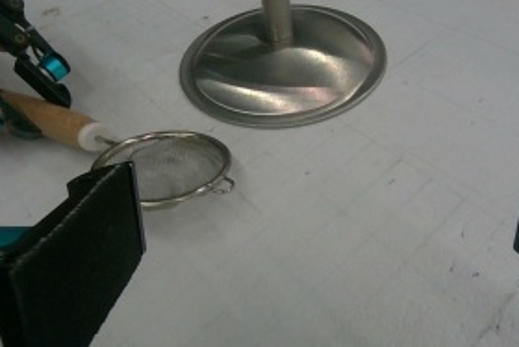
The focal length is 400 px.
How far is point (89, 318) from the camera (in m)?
0.072
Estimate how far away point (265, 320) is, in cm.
16.7
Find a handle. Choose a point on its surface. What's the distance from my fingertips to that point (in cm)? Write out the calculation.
Where the fingertips would meet: at (316, 182), depth ≈ 11.2 cm
Handle: at (65, 125), depth ≈ 23.2 cm
Forward = object depth − fingertip depth = 23.2 − 11.2 = 12.0 cm
Right of the fingertips ≈ -13.6 cm
Down from the fingertips ≈ -2.6 cm
Distance = √(forward² + right² + down²) = √(12.0² + (-13.6)² + (-2.6)²) = 18.3 cm
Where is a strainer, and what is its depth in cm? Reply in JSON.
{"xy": [180, 158], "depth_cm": 22.6}
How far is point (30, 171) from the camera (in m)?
0.238
